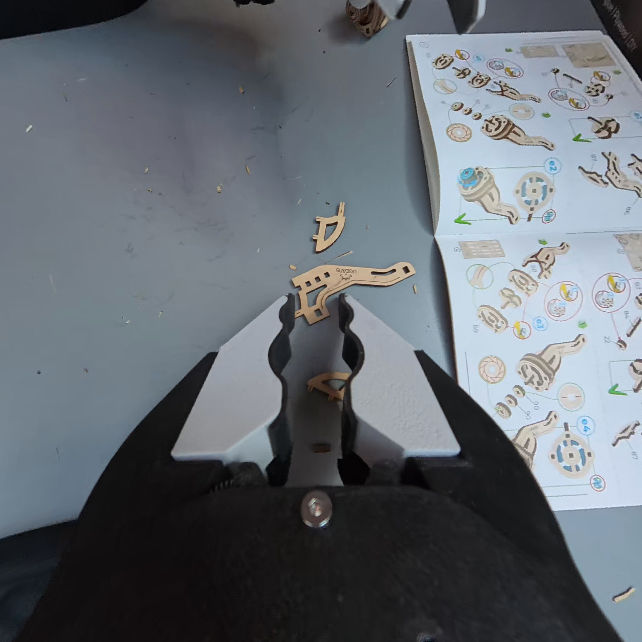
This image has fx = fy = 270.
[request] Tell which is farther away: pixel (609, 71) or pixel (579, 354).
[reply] pixel (609, 71)
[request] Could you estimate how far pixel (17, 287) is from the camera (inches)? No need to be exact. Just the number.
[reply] 6
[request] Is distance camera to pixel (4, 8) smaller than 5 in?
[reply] No.
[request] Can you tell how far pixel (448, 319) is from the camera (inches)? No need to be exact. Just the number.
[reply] 6
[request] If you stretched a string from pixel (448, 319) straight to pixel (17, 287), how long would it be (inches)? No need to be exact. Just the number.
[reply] 10
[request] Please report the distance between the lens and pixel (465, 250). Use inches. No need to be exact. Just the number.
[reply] 6
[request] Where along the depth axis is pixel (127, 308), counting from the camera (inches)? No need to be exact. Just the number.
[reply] 6
